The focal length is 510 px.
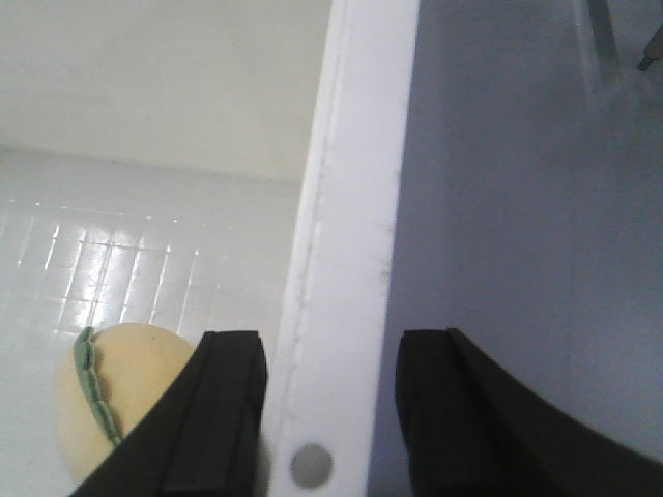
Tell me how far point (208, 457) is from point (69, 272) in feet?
1.028

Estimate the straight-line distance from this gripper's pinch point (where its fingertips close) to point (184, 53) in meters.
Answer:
0.174

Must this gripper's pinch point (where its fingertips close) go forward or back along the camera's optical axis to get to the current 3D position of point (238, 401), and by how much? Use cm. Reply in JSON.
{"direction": "back", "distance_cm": 4.2}

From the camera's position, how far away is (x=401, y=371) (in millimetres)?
100

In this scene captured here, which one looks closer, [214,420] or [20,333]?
[214,420]

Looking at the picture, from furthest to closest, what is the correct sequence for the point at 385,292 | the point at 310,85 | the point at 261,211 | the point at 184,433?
the point at 261,211
the point at 310,85
the point at 385,292
the point at 184,433

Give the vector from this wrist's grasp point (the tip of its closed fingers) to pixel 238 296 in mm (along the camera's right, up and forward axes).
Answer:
(-57, -10, 197)

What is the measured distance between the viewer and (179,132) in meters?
0.290

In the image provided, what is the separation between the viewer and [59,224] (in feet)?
1.191

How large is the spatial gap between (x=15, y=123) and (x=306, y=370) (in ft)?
1.169

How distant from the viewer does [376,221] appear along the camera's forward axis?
108mm

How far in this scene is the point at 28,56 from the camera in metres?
0.257

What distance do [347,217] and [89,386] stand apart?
21.9 cm

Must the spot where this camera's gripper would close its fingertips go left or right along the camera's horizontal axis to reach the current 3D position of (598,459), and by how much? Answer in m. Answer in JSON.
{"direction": "right", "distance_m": 0.033}

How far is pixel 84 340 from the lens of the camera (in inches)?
11.48

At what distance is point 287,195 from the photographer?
0.393 metres

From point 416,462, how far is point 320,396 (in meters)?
0.022

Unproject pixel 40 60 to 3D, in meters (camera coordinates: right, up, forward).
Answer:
(-0.146, 0.086, 0.260)

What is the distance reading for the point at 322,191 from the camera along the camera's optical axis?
0.110m

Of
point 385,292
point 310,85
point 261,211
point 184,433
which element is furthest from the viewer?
point 261,211

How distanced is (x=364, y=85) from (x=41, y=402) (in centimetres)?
29.4

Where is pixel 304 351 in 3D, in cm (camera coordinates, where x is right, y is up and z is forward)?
(-0.5, -2.2, 9.6)

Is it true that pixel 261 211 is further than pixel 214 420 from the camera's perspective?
Yes

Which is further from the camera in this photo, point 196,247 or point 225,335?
point 196,247

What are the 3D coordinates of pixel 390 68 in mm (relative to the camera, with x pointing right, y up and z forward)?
(12, 33, 105)

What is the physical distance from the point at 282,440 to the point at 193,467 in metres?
0.023

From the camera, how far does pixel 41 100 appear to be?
1.009 ft
